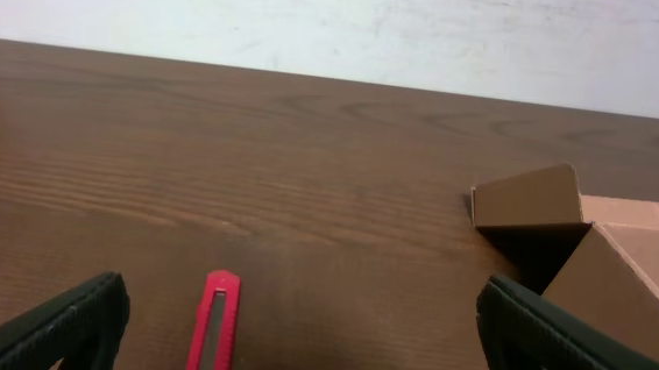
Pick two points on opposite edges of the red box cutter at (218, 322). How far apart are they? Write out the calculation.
Real span ≈ 2.4 cm
Opposite edges: (197, 318), (234, 326)
Span in the image = √((234 - 197)² + (326 - 318)²) = 38 px
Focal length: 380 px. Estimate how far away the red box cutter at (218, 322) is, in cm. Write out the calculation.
Depth = focal length × real span / span in the image = 380 × 2.4 / 38 = 24.0 cm
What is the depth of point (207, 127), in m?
0.445
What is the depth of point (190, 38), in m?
0.568
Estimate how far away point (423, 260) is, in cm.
31.1
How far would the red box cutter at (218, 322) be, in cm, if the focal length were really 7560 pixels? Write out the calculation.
Depth = focal length × real span / span in the image = 7560 × 2.4 / 38 = 477.5 cm
